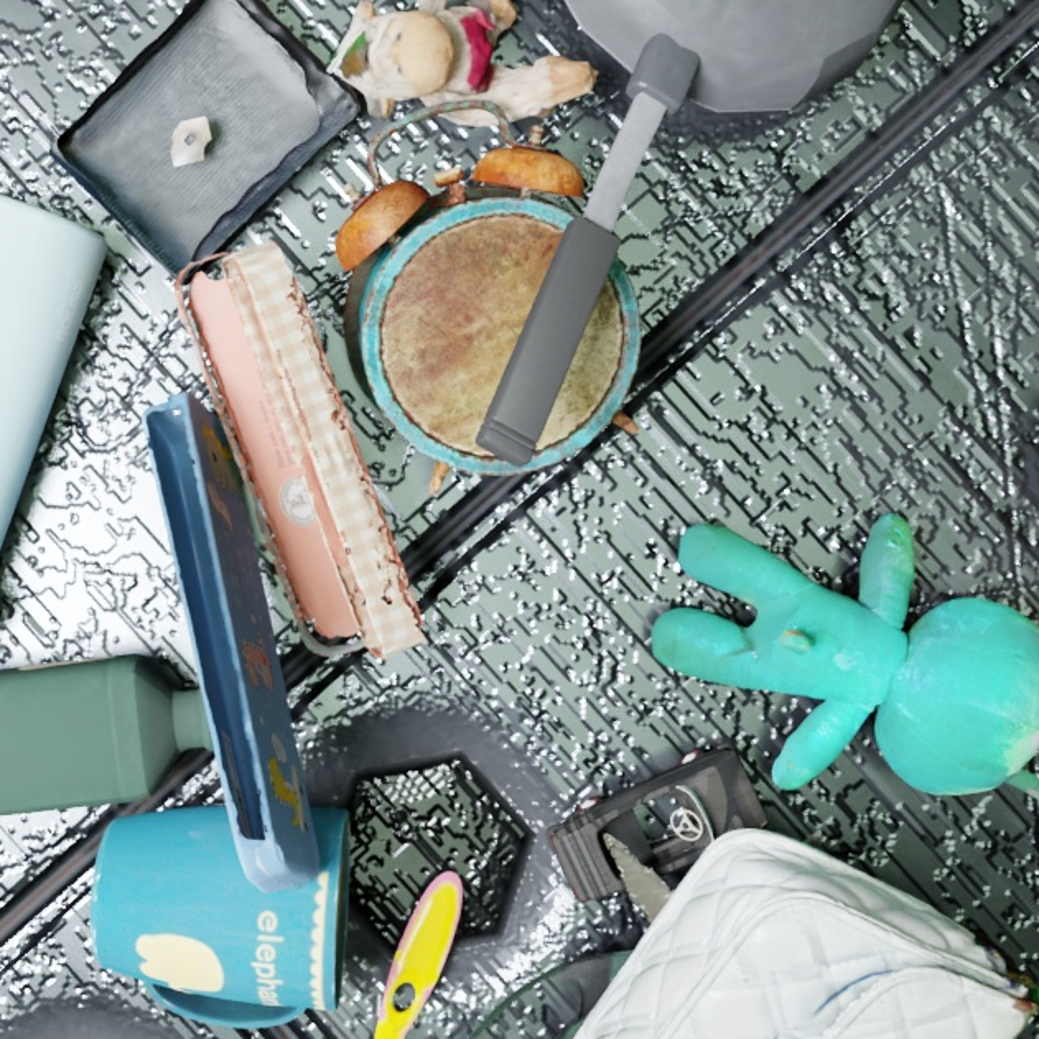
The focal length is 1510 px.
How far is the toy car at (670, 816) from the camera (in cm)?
66.1
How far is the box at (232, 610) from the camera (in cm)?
61.9
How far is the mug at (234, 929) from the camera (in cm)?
65.3
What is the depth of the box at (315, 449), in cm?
64.8
